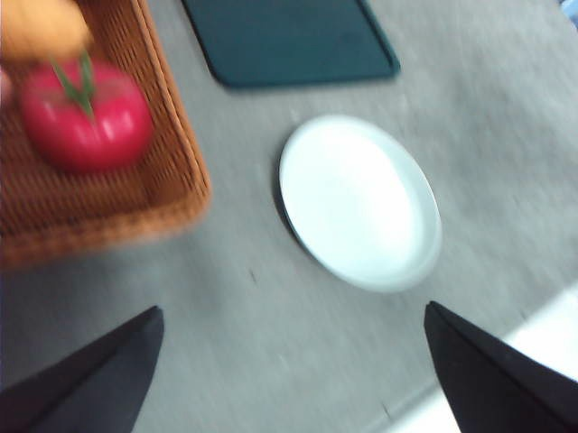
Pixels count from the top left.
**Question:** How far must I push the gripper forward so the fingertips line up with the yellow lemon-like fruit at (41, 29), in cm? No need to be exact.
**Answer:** 22 cm

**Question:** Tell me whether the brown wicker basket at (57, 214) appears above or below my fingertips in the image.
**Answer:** Above

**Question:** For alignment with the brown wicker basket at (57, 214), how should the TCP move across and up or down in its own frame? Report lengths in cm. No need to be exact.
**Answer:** Left by 18 cm and down by 3 cm

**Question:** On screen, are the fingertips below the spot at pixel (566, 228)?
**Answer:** Yes

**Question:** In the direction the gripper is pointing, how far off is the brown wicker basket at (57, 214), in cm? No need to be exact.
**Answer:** 18 cm

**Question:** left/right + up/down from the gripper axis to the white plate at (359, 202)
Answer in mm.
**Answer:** Right by 66 mm and down by 66 mm

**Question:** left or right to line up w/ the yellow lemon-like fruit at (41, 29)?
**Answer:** Left

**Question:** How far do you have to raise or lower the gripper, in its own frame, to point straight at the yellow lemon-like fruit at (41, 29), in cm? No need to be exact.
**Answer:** Up by 9 cm

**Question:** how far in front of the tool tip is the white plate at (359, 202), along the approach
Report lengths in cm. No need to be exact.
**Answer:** 30 cm

